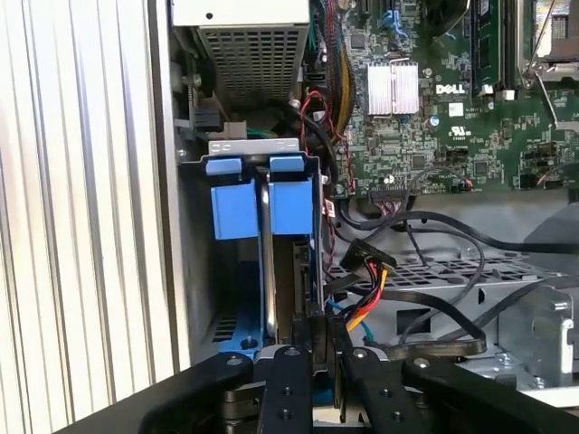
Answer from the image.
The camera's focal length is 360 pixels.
The picture puts the spot at pixel (172, 420) at a depth of 3 in.
distance from the perforated cage near (434, 272) to the spot at pixel (196, 115) is roughly 8 in
The front-to-back separation from the spot at pixel (336, 44) back to the perforated cage near (434, 272) is 2 in.
In this image, the depth of the green board near (434, 118) is roughly 12 in.
The spot at pixel (175, 95) is farther from the camera than the spot at pixel (205, 371) by 3 in.
Looking through the camera, the spot at pixel (550, 268) is about 10 in away.
Along the camera's viewing axis, the spot at pixel (484, 405) is 3 in out.
